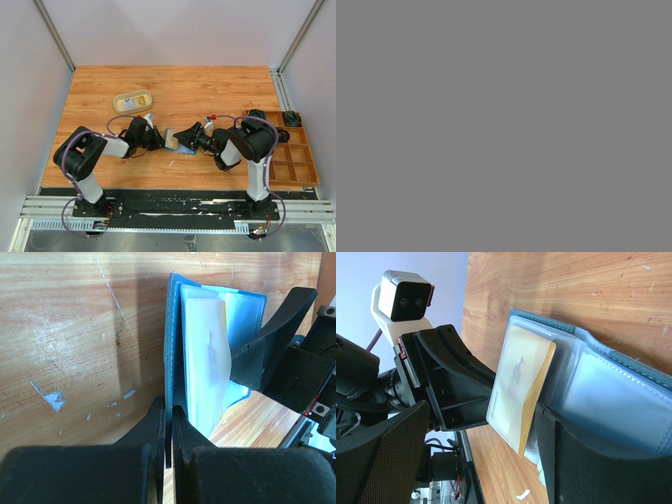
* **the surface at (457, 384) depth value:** 21 cm.
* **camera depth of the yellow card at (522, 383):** 15 cm.
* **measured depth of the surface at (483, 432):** 36 cm.
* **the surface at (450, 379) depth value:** 21 cm.
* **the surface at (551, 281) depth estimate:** 18 cm.
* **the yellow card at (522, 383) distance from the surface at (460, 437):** 44 cm.
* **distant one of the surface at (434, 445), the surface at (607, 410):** The surface at (434, 445).
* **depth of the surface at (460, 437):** 55 cm.
